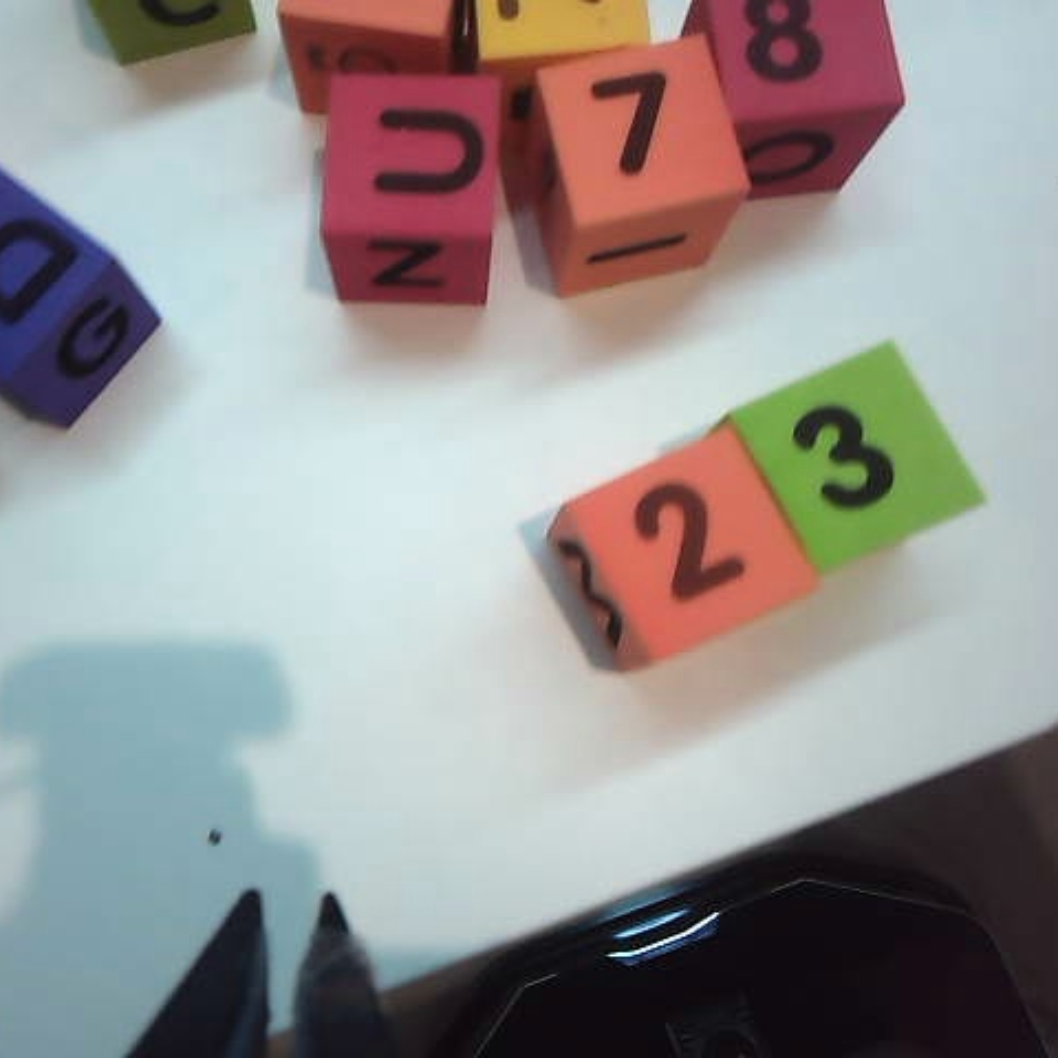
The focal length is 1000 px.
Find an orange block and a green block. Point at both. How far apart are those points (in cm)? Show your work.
Orange block: pixel (682, 549), depth ≈ 26.4 cm
Green block: pixel (862, 468), depth ≈ 26.5 cm
Gap in the image plane ≈ 5.2 cm
Depth gap = 26.5 − 26.4 = 0.1 cm
Straight-line distance = √(gap in the image plane² + depth gap²) = √(5.2² + 0.1²) = 5.2 cm
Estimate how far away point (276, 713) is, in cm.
31.4
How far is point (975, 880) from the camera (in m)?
0.991
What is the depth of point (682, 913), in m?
0.933
